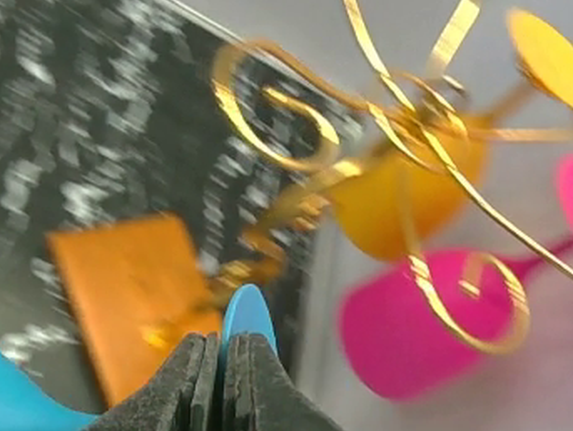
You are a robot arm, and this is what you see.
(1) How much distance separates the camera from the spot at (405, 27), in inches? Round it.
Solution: around 31 inches
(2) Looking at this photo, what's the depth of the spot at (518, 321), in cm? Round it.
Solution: around 36 centimeters
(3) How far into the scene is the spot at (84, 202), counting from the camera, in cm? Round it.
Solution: around 56 centimeters
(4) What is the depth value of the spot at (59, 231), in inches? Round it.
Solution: around 21 inches
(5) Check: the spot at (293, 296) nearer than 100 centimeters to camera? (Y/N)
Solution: Y
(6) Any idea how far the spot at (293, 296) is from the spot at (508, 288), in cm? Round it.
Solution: around 31 centimeters
